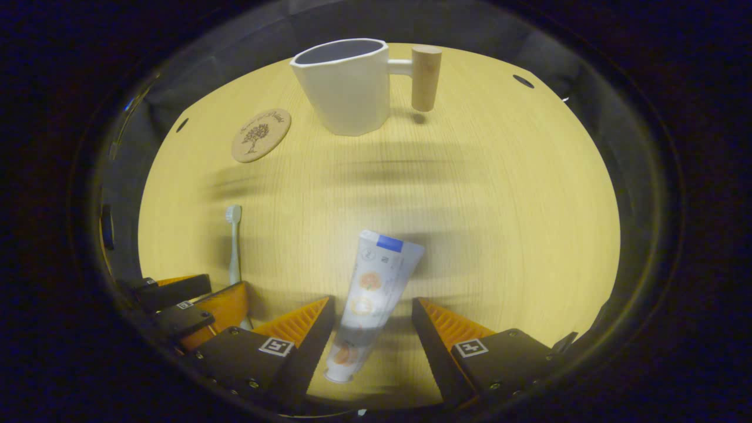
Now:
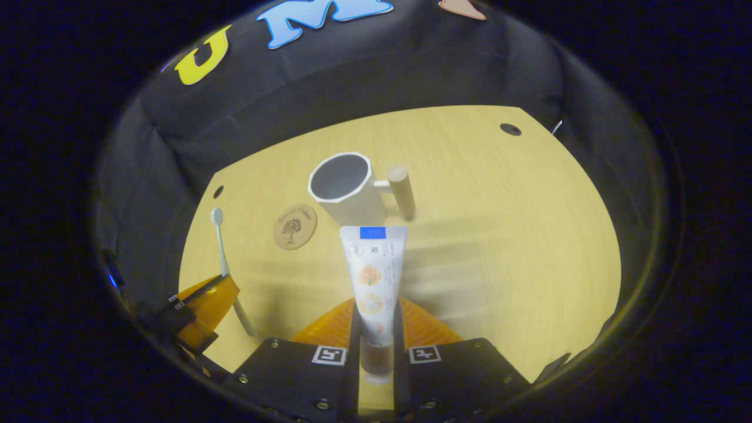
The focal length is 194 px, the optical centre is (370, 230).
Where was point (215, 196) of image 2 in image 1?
[178, 130]
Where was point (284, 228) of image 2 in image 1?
[245, 137]
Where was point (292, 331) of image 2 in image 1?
[244, 280]
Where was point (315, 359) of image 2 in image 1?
on the gripper
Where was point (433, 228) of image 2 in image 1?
[451, 137]
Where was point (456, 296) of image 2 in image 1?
[486, 227]
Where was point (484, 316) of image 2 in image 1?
[517, 261]
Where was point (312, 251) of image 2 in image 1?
[279, 158]
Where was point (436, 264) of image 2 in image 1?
[458, 179]
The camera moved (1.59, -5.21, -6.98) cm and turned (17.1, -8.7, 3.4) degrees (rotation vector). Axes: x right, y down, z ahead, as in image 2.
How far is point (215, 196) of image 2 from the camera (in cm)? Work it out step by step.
In image 1: (178, 130)
Lens distortion: too large to triangulate
Depth ≈ 40.7 cm
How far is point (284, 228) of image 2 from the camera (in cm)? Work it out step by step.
In image 1: (245, 137)
Lens distortion: too large to triangulate
Depth ≈ 27.4 cm
